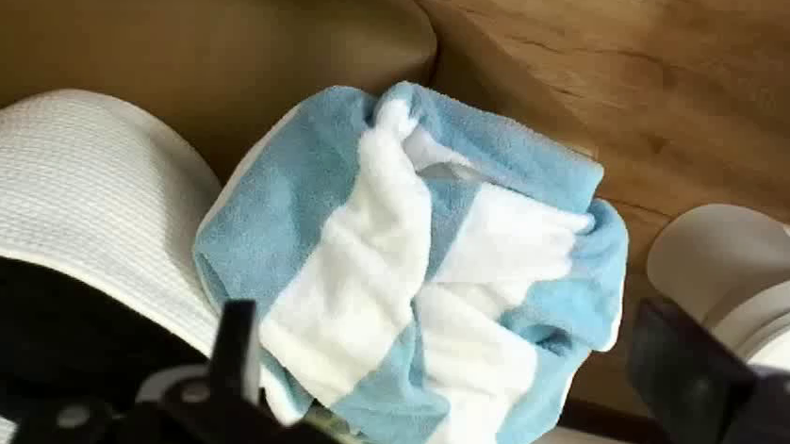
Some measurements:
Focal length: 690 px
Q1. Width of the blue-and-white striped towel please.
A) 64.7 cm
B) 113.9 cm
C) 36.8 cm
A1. C) 36.8 cm

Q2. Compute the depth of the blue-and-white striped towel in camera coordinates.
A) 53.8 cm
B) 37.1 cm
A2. A) 53.8 cm

